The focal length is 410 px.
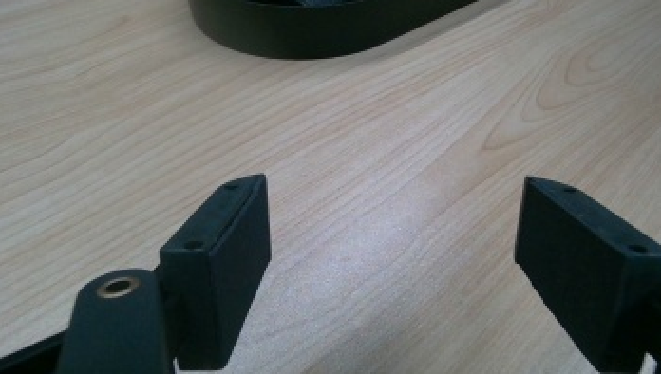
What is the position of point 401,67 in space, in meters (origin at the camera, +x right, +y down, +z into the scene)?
(0.040, -0.066, 0.226)

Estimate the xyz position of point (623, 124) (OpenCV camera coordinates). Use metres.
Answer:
(0.143, -0.031, 0.191)

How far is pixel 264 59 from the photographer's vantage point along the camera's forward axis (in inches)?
9.11

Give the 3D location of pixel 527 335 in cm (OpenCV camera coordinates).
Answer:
(6.3, 4.7, 12.8)

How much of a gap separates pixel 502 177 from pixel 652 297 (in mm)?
112

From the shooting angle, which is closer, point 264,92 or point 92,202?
point 92,202

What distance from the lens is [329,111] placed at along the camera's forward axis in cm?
20.2

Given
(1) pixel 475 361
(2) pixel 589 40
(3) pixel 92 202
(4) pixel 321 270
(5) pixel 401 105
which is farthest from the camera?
(2) pixel 589 40

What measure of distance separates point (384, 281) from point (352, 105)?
3.83 inches

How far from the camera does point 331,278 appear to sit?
143 mm

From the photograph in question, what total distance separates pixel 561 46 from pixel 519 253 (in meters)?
0.195

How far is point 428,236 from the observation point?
153 mm

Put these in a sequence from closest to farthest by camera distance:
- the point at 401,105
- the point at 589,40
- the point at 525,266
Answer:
1. the point at 525,266
2. the point at 401,105
3. the point at 589,40

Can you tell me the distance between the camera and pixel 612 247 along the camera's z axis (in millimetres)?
66

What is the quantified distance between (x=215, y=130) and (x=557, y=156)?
6.14 inches

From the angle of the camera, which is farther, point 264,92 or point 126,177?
point 264,92

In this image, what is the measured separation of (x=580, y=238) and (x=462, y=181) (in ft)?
0.321

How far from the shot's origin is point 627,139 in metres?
0.184

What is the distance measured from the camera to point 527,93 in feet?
0.683

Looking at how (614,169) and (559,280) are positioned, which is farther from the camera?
(614,169)

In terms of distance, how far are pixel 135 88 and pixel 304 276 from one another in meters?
0.142

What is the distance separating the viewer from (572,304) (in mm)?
77

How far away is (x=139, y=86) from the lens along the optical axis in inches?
8.53
